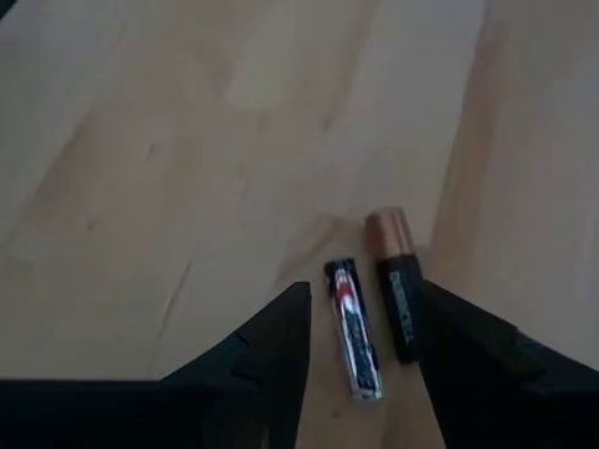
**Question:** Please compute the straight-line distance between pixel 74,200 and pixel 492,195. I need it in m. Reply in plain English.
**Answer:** Somewhere around 0.150 m.

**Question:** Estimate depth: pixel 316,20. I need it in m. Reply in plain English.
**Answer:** It's roughly 0.177 m from the lens.

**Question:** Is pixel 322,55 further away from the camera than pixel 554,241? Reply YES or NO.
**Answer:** YES

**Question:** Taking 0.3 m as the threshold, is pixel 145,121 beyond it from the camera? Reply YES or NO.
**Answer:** NO

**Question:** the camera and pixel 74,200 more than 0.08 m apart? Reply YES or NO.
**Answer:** YES

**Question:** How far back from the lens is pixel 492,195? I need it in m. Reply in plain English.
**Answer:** About 0.147 m from the camera.

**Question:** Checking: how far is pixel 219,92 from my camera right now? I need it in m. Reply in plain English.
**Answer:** 0.162 m.

